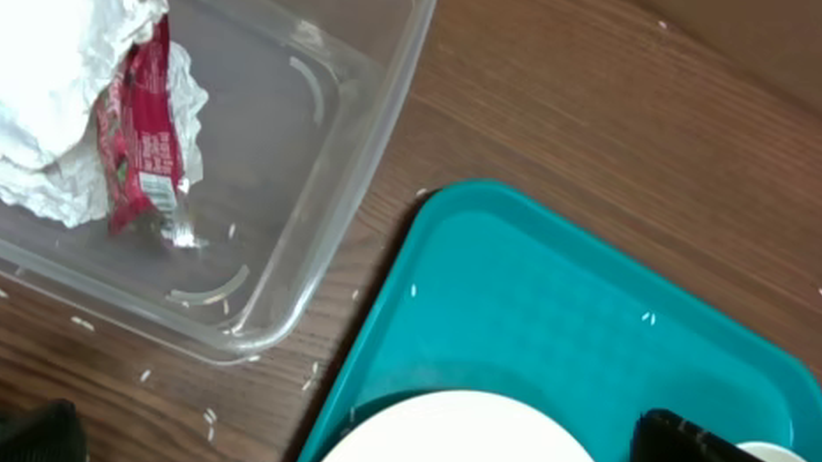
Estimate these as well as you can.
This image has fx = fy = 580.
> State whether the teal tray near (512, 305) appears to the right or left of the fingertips in the image.
Right
> How should the gripper move sideways to get away from the white plate near (457, 454): to the left or to the right?
Left
> To land on the white plate near (457, 454), should the teal tray near (512, 305) move up or down on screen?
Down
